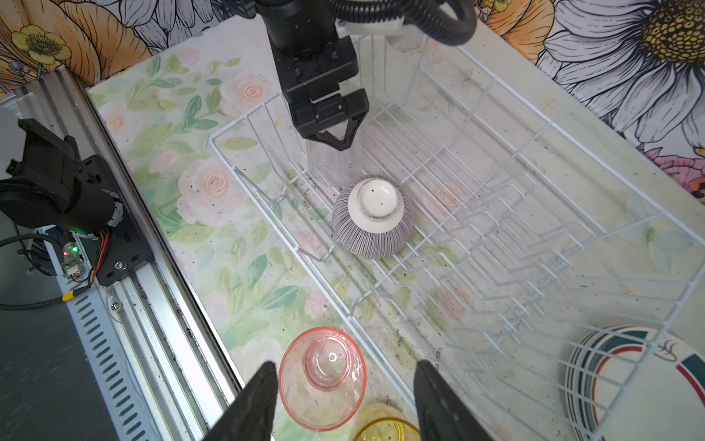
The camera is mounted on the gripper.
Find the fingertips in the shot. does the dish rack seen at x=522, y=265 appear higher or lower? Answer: Higher
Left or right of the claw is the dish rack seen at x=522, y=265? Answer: Right
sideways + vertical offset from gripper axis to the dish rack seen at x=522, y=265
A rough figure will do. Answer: 26 cm to the right, 11 cm down
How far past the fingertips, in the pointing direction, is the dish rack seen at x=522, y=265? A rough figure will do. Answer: 24 cm
